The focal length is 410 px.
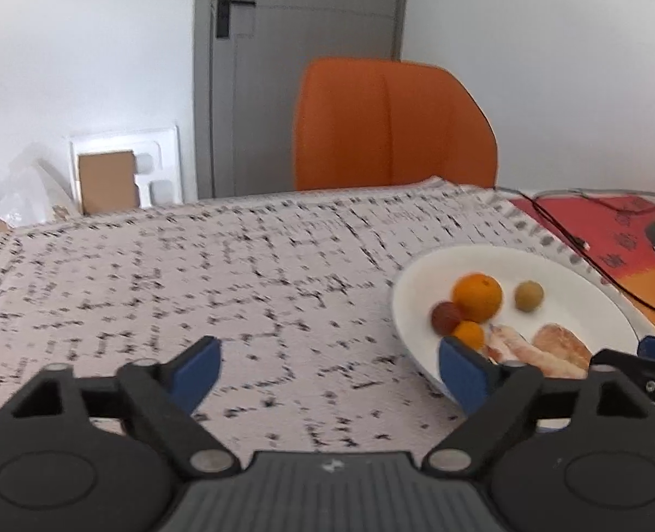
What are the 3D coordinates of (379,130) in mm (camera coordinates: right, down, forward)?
(103, -270, 778)

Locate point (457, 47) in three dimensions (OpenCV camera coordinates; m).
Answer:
(0.466, -0.776, 1.248)

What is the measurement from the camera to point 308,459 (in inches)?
2.43

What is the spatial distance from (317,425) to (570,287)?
25.0cm

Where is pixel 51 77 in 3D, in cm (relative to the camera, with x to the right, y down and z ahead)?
(-108.4, -71.7, 118.3)

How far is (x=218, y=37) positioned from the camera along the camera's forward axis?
52.64 inches

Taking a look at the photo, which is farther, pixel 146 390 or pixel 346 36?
pixel 346 36

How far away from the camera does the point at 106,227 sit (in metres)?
0.402

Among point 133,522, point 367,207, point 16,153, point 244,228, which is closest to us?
point 133,522

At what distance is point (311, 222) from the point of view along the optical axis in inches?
17.28

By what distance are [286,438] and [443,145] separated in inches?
29.72

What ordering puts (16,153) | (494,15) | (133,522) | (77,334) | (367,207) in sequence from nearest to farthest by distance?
(133,522)
(77,334)
(367,207)
(494,15)
(16,153)

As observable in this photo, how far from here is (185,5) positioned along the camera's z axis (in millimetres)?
1232

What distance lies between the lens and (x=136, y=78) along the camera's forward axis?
4.350 feet

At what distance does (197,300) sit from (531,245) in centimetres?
36.9

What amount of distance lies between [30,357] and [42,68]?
1.518 m

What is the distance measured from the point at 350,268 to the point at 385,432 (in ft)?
0.567

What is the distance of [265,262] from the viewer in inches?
14.45

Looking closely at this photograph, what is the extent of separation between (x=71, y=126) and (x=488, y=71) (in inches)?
61.58

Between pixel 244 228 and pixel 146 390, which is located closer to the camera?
pixel 146 390

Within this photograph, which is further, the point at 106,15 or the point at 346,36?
the point at 346,36

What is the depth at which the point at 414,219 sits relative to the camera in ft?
1.493

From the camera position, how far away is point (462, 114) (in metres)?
0.803
